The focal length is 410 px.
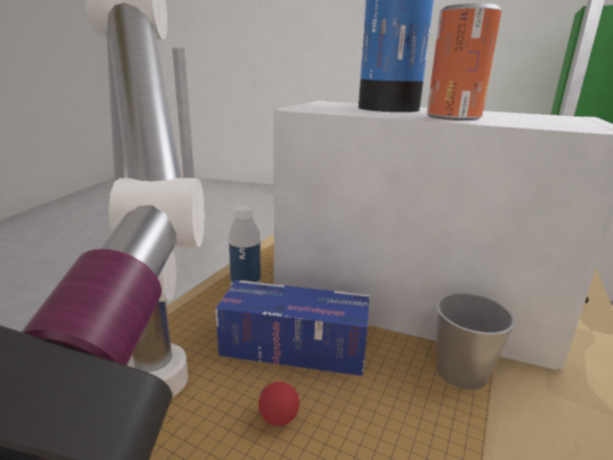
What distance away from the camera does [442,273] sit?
52.7 centimetres

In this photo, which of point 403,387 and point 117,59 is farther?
point 403,387

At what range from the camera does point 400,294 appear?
559 mm

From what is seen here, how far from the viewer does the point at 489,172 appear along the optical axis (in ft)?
1.525

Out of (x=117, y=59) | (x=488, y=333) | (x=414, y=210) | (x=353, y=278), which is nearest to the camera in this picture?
(x=117, y=59)

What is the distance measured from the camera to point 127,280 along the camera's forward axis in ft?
0.778

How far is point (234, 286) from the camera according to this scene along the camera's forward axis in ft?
1.787

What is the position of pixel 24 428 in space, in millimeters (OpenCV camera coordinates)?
(-119, 83, 172)

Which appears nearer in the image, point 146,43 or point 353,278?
point 146,43

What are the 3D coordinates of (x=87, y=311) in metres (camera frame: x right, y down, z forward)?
(-0.114, 0.043, 0.213)

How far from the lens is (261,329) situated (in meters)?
0.495

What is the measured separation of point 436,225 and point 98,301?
40.0 cm

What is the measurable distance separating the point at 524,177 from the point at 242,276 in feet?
1.375

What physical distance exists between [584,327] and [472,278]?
23.9cm

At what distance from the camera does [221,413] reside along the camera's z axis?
1.436 ft

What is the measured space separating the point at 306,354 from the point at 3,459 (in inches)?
13.85

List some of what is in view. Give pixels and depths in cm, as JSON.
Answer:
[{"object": "bottle", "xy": [244, 246], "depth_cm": 63.5}, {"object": "box", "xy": [293, 326], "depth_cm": 48.5}, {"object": "ball", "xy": [279, 403], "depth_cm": 40.5}, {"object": "can", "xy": [463, 60], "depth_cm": 45.6}]

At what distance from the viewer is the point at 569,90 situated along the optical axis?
201.0 centimetres
